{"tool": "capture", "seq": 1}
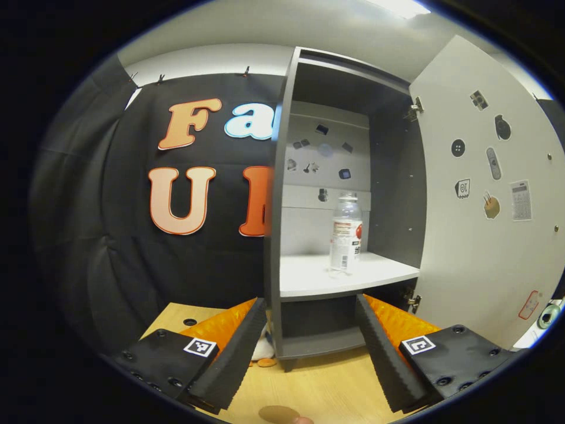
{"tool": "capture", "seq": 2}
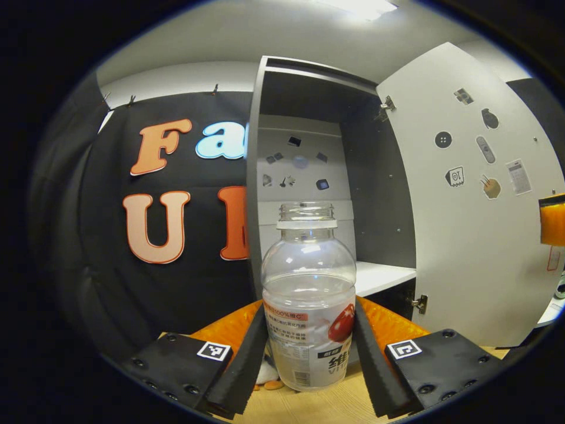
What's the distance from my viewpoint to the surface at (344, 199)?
Around 602 millimeters
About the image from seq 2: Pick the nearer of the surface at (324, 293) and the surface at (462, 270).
The surface at (324, 293)
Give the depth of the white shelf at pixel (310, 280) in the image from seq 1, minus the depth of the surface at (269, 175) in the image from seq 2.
-246 millimeters
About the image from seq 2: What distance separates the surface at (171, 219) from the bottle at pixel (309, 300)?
Around 661 millimeters
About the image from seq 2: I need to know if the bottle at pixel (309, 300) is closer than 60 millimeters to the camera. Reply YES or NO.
NO
